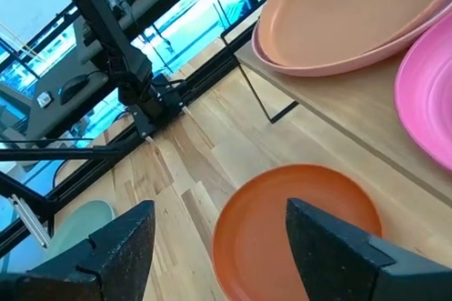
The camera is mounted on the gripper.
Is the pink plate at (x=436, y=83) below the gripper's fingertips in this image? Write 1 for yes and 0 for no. 0
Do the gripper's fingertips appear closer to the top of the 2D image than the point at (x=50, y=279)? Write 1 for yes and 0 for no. 1
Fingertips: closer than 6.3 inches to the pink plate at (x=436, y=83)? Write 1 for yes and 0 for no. 0
